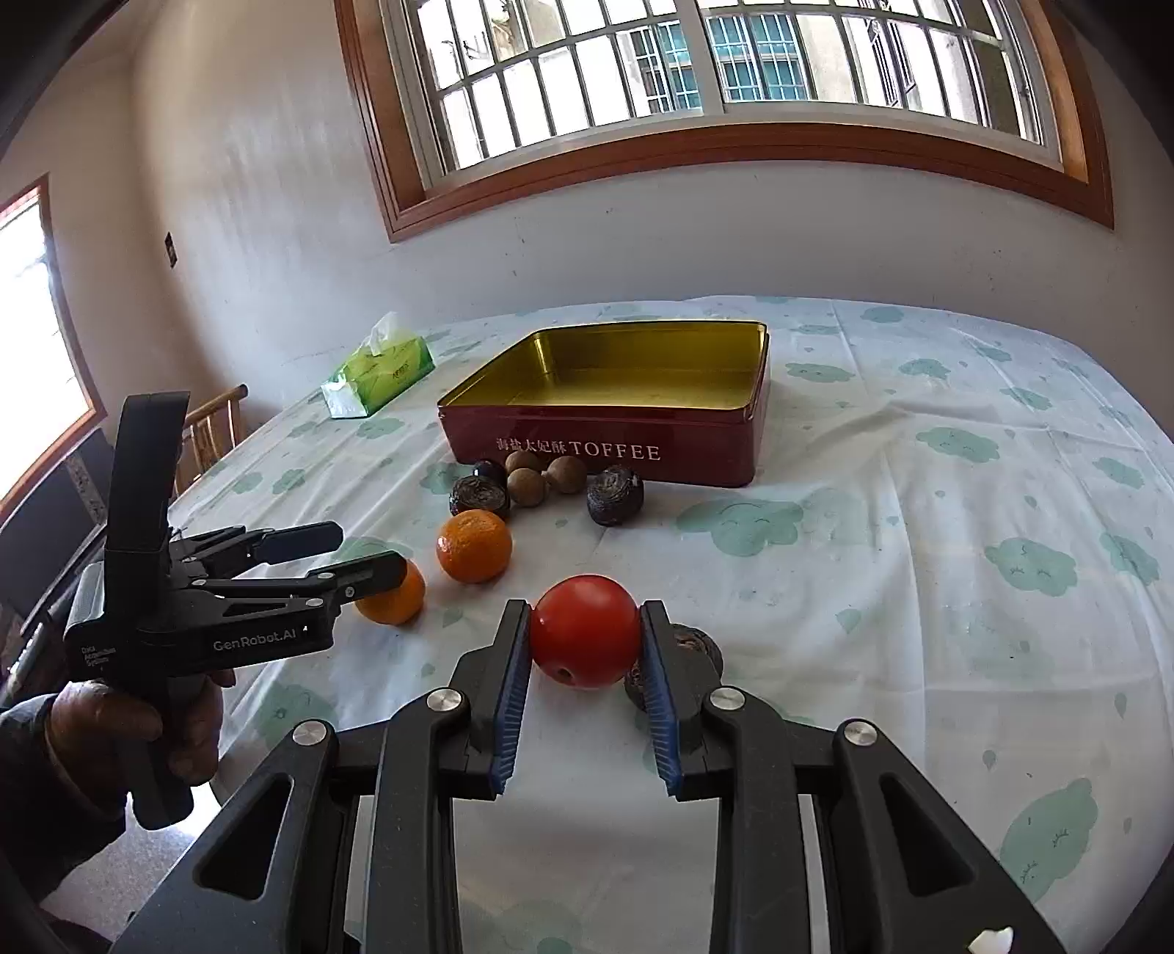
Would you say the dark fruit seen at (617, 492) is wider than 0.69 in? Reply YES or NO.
YES
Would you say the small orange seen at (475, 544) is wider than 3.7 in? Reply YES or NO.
NO
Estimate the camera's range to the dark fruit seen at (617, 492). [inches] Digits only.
9.8
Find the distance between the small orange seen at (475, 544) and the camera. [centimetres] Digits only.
22.9
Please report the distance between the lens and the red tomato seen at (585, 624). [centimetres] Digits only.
10.7
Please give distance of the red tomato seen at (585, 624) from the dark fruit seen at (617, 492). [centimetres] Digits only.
14.7
